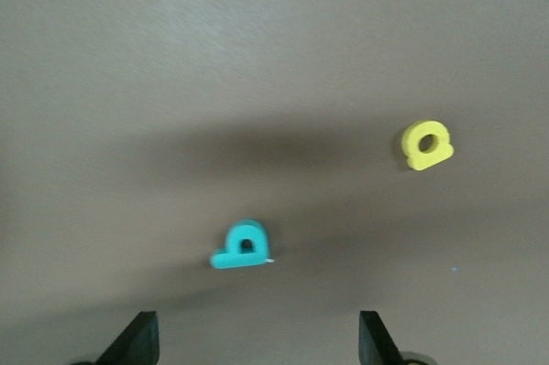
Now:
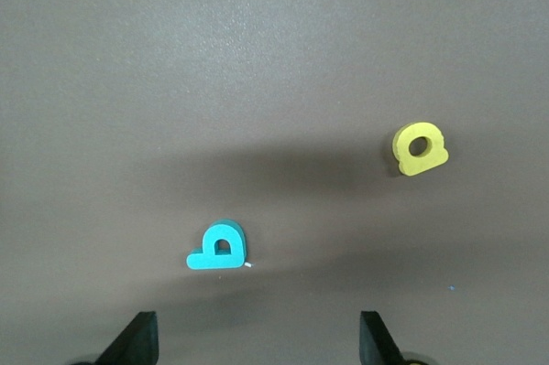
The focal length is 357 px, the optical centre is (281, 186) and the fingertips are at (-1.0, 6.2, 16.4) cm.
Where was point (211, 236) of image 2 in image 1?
[235, 236]
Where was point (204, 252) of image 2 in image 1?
[229, 251]
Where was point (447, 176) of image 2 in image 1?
[452, 167]
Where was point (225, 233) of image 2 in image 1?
[249, 233]
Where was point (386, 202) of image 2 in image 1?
[397, 195]
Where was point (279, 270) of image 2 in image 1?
[300, 263]
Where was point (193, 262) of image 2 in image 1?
[218, 261]
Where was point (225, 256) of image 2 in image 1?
[249, 254]
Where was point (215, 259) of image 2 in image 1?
[240, 258]
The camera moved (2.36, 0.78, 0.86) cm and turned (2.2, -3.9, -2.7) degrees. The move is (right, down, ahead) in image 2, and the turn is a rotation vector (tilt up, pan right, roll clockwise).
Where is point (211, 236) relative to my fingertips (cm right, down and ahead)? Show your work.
In image 1: (235, 236)
Lens distortion: small
Corrected for the turn = (235, 236) rotated by (-2.2, 3.9, 2.7) degrees = (257, 248)
Parallax in x = 257 - 211 = 46 px
Pixels from centre = 257 - 281 = -24 px
Depth = (focal length * move right - pixels from centre * move ahead) / parallax = (357 * 2.36 - (-24) * 0.86) / 46 = (842.52 - (-20.64)) / 46 = 863.16 / 46 = 18.8 cm
Right of the camera = (x - centre x) * depth / focal length = (211 - 281) * 18.8 / 357 = -3.7 cm
Down from the camera = (y - centre y) * depth / focal length = (236 - 186) * 18.8 / 357 = 2.6 cm
From the fingertips = (right, down, depth) - fingertips = (-3.7, 2.6, 18.8) - (-1.0, 6.2, 16.4) = (-2.7, -3.6, 2.4) cm
Between the fingers? no
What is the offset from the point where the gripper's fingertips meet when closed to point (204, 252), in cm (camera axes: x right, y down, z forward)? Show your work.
In image 1: (229, 251)
Lens distortion: small
Corrected for the turn = (229, 251) rotated by (-2.2, 3.9, 2.7) degrees = (250, 263)
Parallax in x = 250 - 204 = 46 px
Pixels from centre = 250 - 281 = -31 px
Depth = (focal length * move right - pixels from centre * move ahead) / parallax = (357 * 2.36 - (-31) * 0.86) / 46 = (842.52 - (-26.66)) / 46 = 869.18 / 46 = 18.9 cm
Right of the camera = (x - centre x) * depth / focal length = (204 - 281) * 18.9 / 357 = -4.1 cm
Down from the camera = (y - centre y) * depth / focal length = (252 - 186) * 18.9 / 357 = 3.5 cm
From the fingertips = (right, down, depth) - fingertips = (-4.1, 3.5, 18.9) - (-1.0, 6.2, 16.4) = (-3.1, -2.7, 2.5) cm
Between the fingers? no
